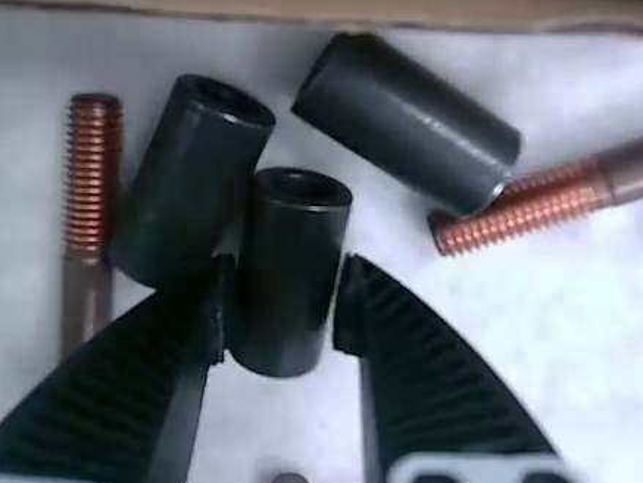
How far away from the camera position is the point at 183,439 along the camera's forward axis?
0.333 feet

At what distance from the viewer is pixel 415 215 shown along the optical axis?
0.417 feet

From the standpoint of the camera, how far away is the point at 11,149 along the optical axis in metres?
0.125

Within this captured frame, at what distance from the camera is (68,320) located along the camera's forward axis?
0.132 meters

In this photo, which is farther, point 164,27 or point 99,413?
point 164,27

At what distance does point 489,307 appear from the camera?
13.1 centimetres

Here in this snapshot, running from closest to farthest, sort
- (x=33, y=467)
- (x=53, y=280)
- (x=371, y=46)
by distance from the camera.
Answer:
(x=33, y=467) < (x=371, y=46) < (x=53, y=280)

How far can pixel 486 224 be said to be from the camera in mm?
122

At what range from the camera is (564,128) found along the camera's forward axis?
119 mm

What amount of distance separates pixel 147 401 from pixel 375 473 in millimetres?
33

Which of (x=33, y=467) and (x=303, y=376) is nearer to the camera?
(x=33, y=467)

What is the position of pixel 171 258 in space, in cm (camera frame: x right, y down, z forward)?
(-2.8, 0.3, 12.1)

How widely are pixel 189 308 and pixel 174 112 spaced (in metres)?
0.034

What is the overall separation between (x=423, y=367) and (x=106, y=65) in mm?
77

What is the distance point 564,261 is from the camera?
127mm

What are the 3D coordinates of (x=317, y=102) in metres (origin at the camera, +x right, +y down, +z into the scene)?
(-0.001, -0.023, 0.107)

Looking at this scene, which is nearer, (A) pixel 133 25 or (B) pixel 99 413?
(B) pixel 99 413

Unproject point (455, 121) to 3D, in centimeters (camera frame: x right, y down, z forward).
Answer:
(2.2, -1.9, 10.8)

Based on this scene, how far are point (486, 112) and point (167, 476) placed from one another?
7.5 cm

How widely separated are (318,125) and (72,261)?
0.182ft

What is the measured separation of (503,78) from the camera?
0.382 ft

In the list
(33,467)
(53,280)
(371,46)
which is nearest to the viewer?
(33,467)
